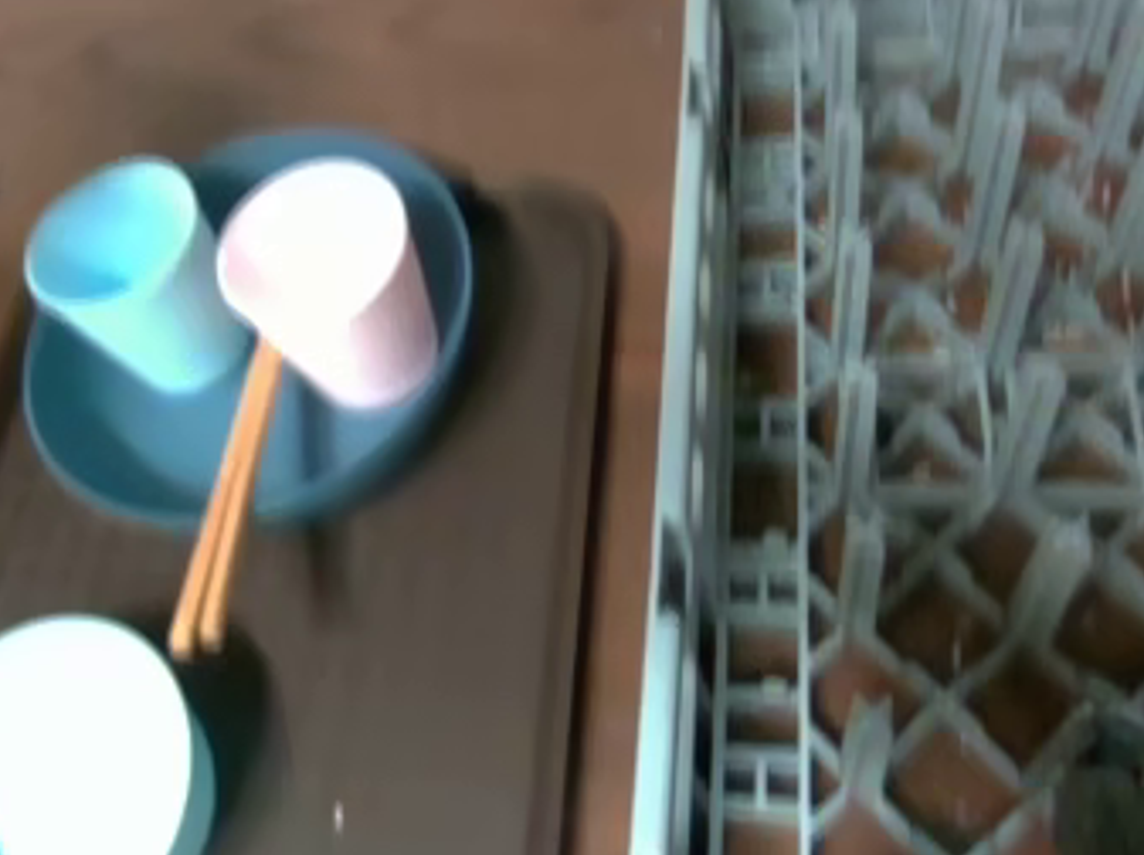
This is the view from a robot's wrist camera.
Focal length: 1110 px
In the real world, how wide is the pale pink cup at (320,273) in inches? I'd say 2.7 inches.
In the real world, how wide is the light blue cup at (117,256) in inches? I'd say 2.6 inches.
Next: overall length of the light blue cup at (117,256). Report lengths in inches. close to 3.9 inches
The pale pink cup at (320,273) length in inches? It comes to about 4.0 inches.
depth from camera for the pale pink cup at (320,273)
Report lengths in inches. Roughly 17.0 inches.
